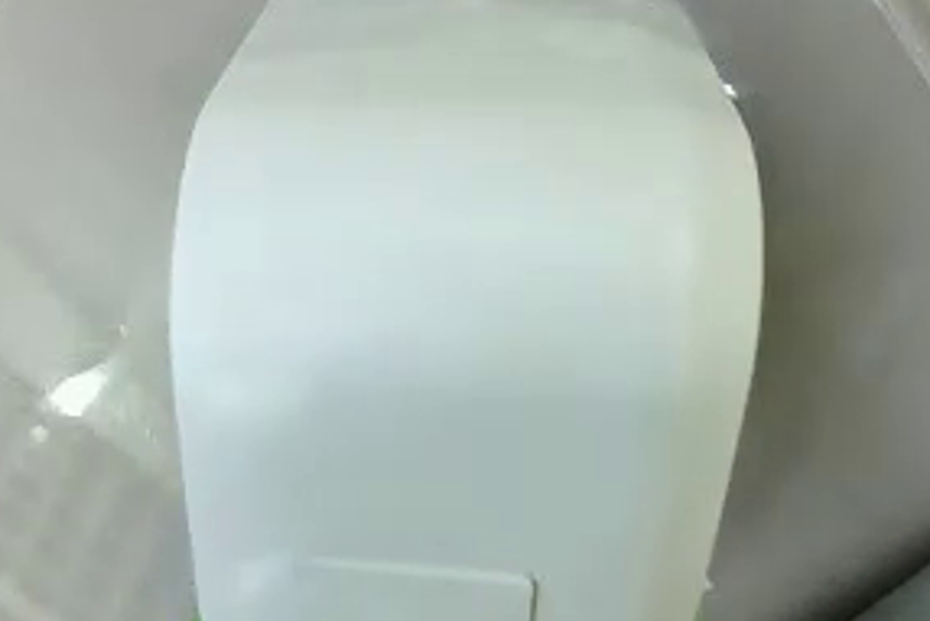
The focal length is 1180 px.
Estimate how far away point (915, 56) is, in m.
0.152
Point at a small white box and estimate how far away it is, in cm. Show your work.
Location: (469, 414)
Endpoints: (186, 482), (726, 482)
Apparent span = 726 − 186 = 540 px
True span ≈ 4.3 cm
Depth = focal length × true span ÷ apparent span = 1180 × 4.3 ÷ 540 = 9.4 cm
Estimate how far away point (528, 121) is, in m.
0.087
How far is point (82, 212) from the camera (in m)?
0.174
